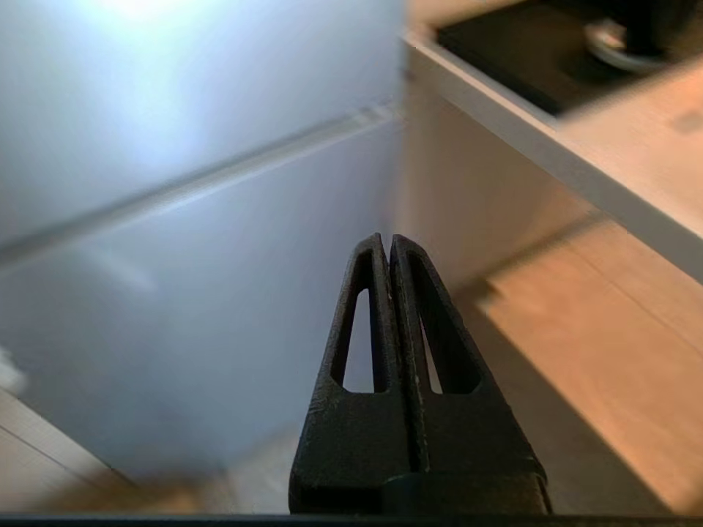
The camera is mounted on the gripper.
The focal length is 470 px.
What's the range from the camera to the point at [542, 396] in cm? 118.0
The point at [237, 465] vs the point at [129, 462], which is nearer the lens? point at [129, 462]
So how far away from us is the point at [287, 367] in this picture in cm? 93.7
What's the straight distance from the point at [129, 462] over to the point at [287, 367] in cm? 33.6
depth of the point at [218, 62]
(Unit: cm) 47.7
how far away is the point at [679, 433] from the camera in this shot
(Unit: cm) 110.2
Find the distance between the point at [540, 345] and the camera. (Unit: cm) 126.6
